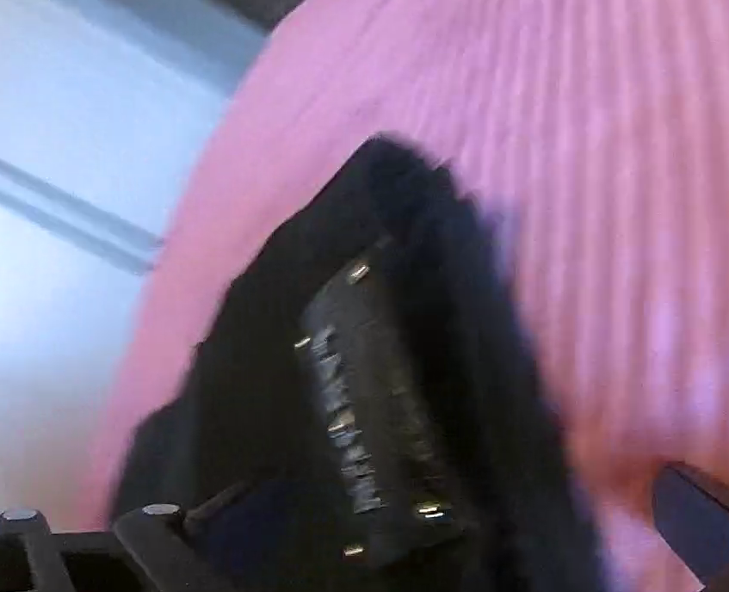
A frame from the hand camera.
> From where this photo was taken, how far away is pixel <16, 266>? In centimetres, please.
around 138.7 centimetres
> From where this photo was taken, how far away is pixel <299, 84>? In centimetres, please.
around 60.0 centimetres
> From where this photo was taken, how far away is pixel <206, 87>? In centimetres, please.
around 159.6 centimetres
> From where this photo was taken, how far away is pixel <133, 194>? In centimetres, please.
around 152.4 centimetres
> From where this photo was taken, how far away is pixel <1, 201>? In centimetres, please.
around 135.9 centimetres
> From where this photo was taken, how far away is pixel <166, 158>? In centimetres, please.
around 155.9 centimetres
